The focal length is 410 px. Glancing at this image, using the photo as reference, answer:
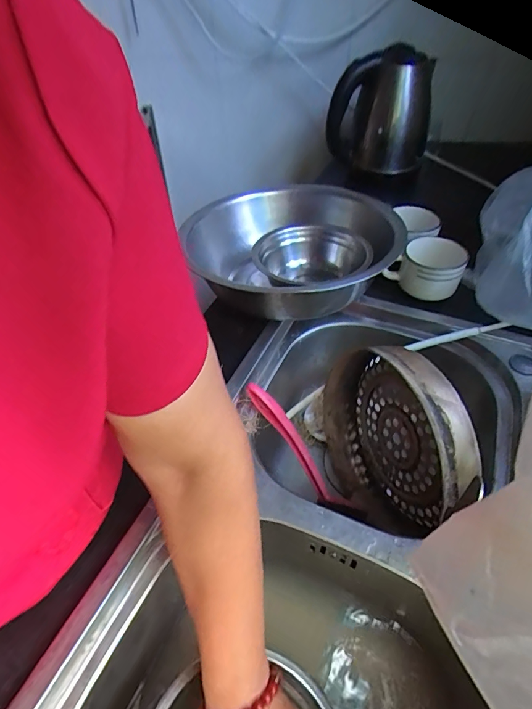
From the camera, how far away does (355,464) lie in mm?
582

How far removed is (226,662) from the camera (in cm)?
28.9

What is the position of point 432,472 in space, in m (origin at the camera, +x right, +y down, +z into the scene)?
(0.178, 0.126, 0.438)

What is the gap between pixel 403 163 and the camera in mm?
792

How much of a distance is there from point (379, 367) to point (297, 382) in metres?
0.158

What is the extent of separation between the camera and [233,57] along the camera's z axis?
2.832 feet

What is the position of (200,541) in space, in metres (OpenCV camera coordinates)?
(-0.044, 0.126, 0.276)

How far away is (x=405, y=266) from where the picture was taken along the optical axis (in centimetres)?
56.4

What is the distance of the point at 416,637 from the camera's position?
0.399m

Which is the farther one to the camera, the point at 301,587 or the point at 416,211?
the point at 416,211

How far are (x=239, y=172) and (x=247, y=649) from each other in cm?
107.1

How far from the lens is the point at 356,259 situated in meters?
0.574

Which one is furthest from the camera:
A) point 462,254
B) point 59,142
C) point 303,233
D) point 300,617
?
point 303,233

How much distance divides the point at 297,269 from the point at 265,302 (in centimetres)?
13.6

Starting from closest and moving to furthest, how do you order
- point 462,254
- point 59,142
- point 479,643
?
point 479,643 → point 59,142 → point 462,254

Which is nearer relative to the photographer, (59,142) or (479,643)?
(479,643)

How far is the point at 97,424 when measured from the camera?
0.632ft

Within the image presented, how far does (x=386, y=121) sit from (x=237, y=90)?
1.220ft

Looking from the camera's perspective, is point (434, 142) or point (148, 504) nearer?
point (148, 504)

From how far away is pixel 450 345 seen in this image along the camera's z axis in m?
0.534

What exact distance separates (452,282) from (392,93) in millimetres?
401

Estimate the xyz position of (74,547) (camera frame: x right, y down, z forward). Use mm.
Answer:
(-155, 156, 331)

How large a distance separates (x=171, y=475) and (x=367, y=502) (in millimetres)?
349
